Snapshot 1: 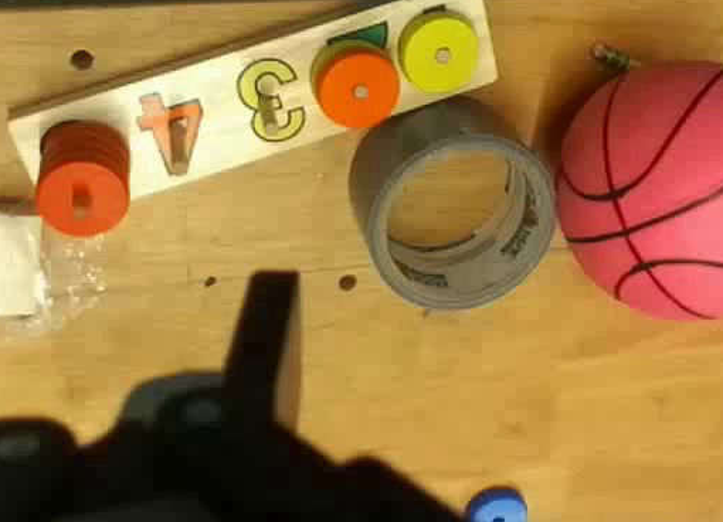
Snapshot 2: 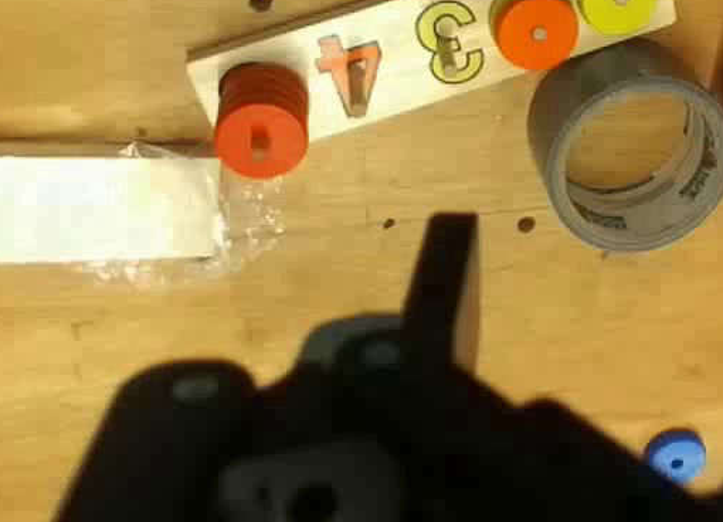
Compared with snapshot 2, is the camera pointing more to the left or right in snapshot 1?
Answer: Right.
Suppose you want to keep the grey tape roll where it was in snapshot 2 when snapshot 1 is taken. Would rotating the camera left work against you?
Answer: No.
